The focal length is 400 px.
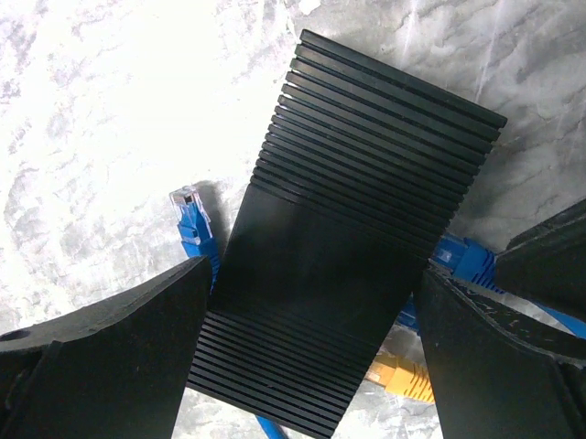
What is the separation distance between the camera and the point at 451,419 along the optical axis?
10.0 centimetres

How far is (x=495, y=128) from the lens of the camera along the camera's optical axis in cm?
11.4

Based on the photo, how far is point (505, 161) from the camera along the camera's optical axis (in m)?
0.137

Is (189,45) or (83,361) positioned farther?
(189,45)

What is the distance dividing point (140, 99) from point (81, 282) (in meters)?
0.098

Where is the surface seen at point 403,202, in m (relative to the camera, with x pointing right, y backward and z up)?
(0.036, -0.124, 0.005)

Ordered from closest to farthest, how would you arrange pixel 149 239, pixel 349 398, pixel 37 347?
pixel 37 347 → pixel 349 398 → pixel 149 239

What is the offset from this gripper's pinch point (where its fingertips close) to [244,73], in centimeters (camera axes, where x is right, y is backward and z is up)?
(-2.5, -0.3, 7.4)

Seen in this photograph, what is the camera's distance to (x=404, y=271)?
0.428 ft

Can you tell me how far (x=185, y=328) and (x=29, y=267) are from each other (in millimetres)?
128

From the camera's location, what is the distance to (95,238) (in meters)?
0.192

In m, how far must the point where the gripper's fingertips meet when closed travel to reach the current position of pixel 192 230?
0.051

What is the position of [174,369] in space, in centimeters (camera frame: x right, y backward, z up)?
(-3.4, -11.8, -4.4)

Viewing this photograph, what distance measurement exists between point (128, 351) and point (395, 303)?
8.4 cm

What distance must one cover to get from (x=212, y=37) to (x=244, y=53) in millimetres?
14

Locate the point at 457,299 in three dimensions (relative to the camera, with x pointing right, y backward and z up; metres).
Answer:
(0.042, -0.098, -0.021)

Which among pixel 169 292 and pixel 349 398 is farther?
pixel 349 398

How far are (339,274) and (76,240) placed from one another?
133mm

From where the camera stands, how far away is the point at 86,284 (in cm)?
20.2

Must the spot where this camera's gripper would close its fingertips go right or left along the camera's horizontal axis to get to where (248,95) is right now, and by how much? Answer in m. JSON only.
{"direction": "left", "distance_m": 0.024}

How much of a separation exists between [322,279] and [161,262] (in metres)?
0.086

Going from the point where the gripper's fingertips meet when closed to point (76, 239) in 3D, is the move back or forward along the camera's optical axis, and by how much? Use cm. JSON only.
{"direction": "forward", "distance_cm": 4.6}

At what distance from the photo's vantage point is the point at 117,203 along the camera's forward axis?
18.4cm

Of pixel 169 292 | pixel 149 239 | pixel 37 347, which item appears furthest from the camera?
pixel 149 239

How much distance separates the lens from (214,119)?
160 millimetres

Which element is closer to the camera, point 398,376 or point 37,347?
point 37,347

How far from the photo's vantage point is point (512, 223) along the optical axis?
0.142 metres
